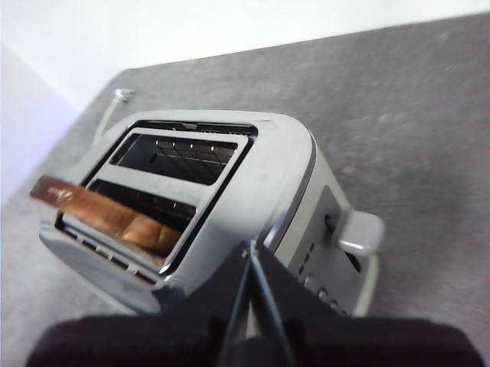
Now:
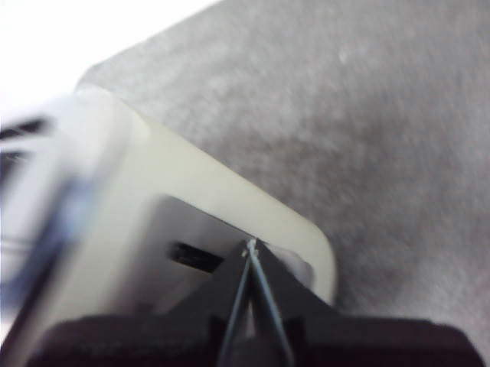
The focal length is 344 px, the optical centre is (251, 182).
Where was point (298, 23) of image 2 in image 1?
[345, 85]
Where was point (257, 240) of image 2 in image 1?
on the gripper
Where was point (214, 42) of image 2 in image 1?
[266, 81]
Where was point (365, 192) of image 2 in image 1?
[396, 218]
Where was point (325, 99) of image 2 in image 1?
[366, 147]
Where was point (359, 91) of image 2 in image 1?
[395, 146]
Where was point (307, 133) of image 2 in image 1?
[351, 169]
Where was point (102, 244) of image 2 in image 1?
[305, 207]
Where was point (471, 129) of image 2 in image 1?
[475, 187]
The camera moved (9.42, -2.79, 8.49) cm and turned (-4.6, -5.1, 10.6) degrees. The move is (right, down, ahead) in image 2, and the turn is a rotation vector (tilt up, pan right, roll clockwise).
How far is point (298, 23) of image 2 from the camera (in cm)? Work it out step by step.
In image 1: (345, 85)
Lens distortion: small
With the camera's turn undone = (345, 85) rotated by (4.6, 5.1, -10.6) degrees = (358, 32)
Shift in x = 358 - 298 = 60 px
Pixels from centre = 358 - 251 = 107 px
Depth = (focal length * move right - pixels from centre * move ahead) / shift = (344 * 9.42 - 107 * 8.49) / 60 = (3240.48 - 908.43) / 60 = 2332.05 / 60 = 38.9 cm
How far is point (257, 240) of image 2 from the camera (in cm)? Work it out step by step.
In image 1: it moves with the camera, so can't triangulate
Depth by eye ≈ 12.8 cm
